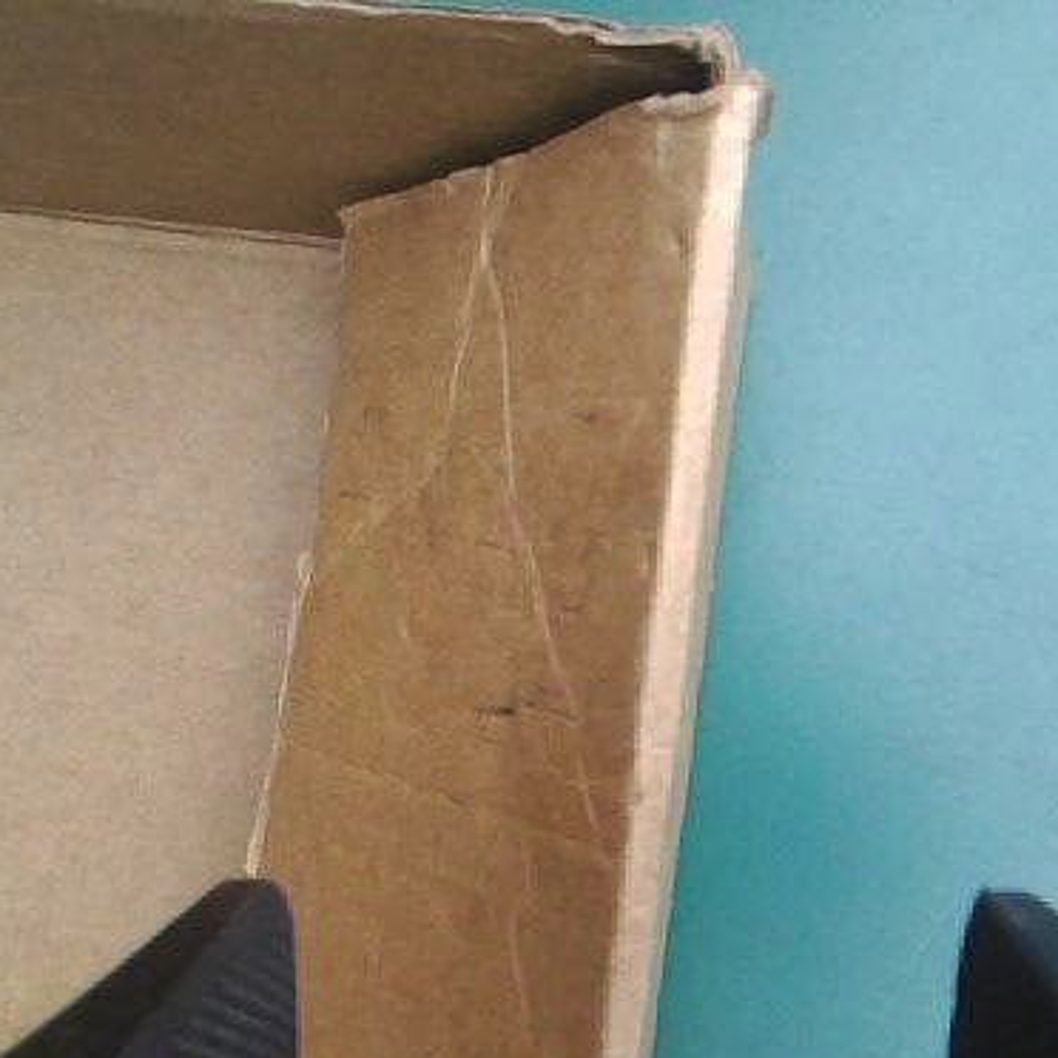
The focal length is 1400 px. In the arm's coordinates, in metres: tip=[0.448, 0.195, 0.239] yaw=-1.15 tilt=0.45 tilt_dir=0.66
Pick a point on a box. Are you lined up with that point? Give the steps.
Box: at (217, 385)
Where the gripper would land: (699, 845)
Error right in the image: about -0.089 m
Error up in the image: about 0.083 m
Image right, in the arm's axes = (cos(yaw), sin(yaw)) = (cos(-1.15), sin(-1.15)) = (0.408, -0.913)
Image up, in the arm's axes = (-sin(yaw), cos(yaw)) = (0.913, 0.408)
Move = error right * image right + error up * image up = -0.089 * (0.408, -0.913) + 0.083 * (0.913, 0.408) = (0.039, 0.115) m
Target = tip + move = (0.448, 0.195) + (0.039, 0.115) = (0.487, 0.310) m
Length of the move = sqrt(0.039^2 + 0.115^2) = 0.121 m
Lined up (within 0.02 m)? 0.121 >= 0.02, so no
